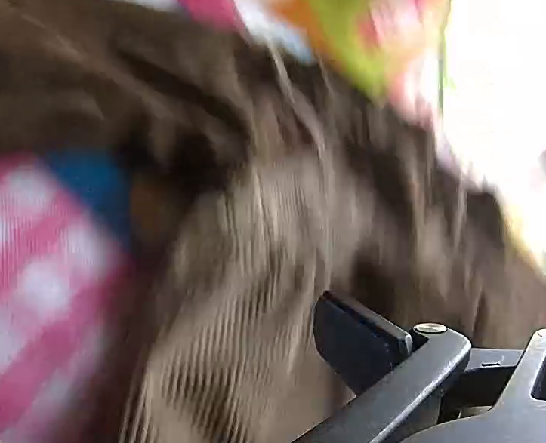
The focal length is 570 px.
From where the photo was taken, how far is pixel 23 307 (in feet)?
0.56

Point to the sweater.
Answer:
(254, 264)

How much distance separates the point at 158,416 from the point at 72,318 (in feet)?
0.15

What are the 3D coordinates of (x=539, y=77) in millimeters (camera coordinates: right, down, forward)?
(1280, -618, 2381)

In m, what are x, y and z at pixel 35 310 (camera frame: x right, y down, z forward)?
(-0.076, 0.031, 0.172)

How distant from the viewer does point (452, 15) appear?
72.8 centimetres

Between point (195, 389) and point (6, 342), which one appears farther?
point (195, 389)

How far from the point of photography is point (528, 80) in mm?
2433

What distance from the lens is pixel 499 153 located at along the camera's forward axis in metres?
1.85

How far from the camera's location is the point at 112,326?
188 millimetres

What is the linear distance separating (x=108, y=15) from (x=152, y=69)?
0.04 meters

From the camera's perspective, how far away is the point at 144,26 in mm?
284

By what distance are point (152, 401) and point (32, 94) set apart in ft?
0.43

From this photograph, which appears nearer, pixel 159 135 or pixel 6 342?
pixel 6 342

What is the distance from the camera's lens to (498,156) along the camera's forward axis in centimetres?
184.6

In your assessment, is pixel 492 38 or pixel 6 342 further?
pixel 492 38

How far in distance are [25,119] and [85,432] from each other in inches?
4.77

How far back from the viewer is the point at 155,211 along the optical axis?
23.3 centimetres
